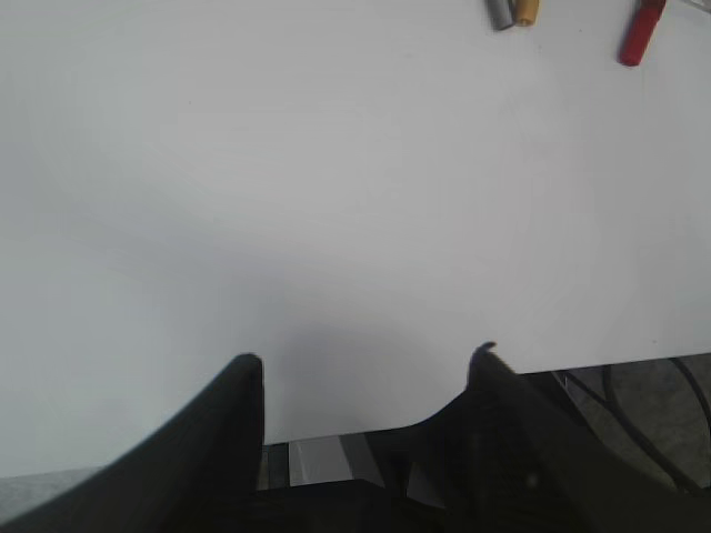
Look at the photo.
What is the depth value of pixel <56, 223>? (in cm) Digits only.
28.8
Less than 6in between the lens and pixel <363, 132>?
no
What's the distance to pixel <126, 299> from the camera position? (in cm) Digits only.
29.8
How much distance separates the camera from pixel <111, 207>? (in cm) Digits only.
29.3
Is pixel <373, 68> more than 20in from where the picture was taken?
no
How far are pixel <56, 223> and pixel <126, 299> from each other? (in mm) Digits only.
53
